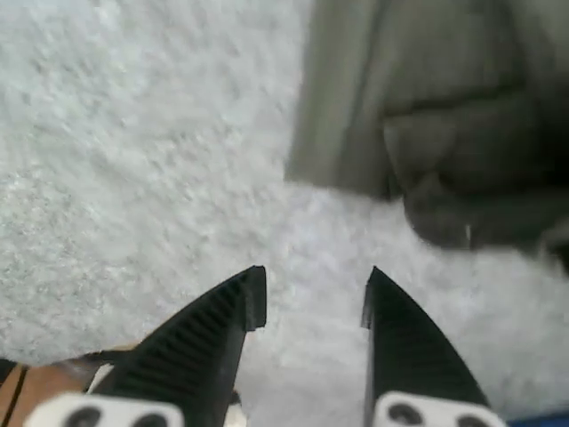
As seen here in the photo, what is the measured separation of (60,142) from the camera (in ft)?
0.488

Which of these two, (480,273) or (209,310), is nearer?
(209,310)

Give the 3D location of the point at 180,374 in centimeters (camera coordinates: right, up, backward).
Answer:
(-2.5, -3.5, -8.7)

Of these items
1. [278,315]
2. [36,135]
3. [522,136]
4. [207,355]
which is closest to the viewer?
[207,355]

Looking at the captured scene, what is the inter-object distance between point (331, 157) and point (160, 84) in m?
0.061

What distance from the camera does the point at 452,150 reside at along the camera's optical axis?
13.4 cm

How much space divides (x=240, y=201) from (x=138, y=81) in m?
0.055

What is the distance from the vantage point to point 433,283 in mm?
173

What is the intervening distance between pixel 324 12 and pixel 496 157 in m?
0.073

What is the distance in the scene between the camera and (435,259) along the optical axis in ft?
0.540

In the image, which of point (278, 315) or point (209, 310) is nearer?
point (209, 310)

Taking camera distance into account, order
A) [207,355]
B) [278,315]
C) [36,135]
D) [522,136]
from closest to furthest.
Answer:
1. [207,355]
2. [522,136]
3. [36,135]
4. [278,315]

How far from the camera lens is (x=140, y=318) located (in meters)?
0.211

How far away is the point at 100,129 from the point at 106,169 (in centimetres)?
1.7

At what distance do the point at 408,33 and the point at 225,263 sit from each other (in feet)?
0.389

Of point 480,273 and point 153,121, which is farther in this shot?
point 480,273

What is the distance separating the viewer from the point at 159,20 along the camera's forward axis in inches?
4.67

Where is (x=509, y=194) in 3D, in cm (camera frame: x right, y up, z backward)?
(7.6, 0.7, -14.1)

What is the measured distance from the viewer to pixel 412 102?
0.125 meters

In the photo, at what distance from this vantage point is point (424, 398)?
0.254 ft

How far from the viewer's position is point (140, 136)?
0.144 metres

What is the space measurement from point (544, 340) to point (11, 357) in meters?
0.281

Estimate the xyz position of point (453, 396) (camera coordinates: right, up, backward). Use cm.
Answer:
(3.2, -3.6, -8.0)
